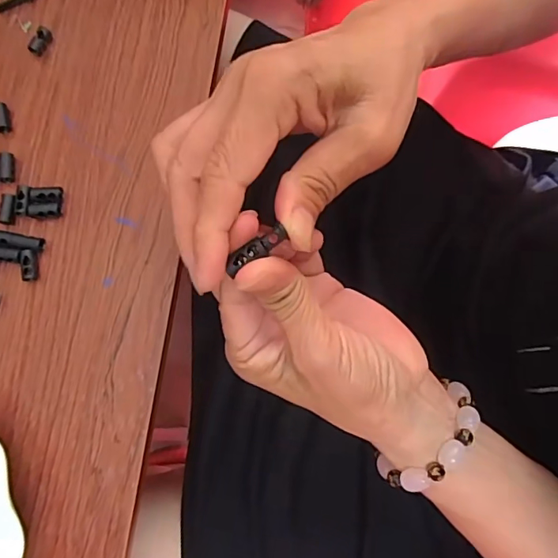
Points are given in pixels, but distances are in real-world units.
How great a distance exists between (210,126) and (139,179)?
127 millimetres

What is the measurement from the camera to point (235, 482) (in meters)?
0.359

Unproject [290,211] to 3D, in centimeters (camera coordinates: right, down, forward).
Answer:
(0.4, -2.7, 18.9)

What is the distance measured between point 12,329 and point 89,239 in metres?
0.070

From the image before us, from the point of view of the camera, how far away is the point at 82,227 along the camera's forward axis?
29.8cm

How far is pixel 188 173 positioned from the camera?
0.633 ft

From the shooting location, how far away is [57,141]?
0.308 meters

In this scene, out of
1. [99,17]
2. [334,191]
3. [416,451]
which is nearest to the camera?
[334,191]

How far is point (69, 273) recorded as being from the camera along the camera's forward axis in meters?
0.294

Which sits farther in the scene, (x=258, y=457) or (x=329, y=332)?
(x=258, y=457)

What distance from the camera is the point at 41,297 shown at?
291mm

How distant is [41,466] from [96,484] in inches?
1.31

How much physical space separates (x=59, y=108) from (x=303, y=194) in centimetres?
21.3

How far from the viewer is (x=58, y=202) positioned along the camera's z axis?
0.294 m

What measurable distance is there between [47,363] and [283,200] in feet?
0.611

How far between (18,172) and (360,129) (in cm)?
23.2

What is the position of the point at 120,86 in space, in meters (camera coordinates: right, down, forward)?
(-0.108, -0.131, 0.317)

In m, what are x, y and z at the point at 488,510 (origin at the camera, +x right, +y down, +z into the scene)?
(0.101, 0.111, 0.241)

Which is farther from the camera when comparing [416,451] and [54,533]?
[54,533]

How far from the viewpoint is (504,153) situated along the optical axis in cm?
45.6

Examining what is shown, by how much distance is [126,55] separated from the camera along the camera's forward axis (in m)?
0.319

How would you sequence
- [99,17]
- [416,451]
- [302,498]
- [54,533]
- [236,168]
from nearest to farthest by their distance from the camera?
[236,168], [416,451], [54,533], [99,17], [302,498]

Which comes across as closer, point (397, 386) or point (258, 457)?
point (397, 386)
